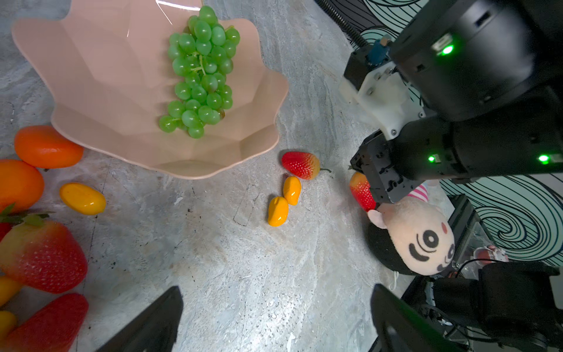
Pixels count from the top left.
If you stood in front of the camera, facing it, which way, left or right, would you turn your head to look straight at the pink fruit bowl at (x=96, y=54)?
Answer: right
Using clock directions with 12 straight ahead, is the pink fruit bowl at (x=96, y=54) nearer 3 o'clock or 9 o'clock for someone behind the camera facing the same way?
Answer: 9 o'clock
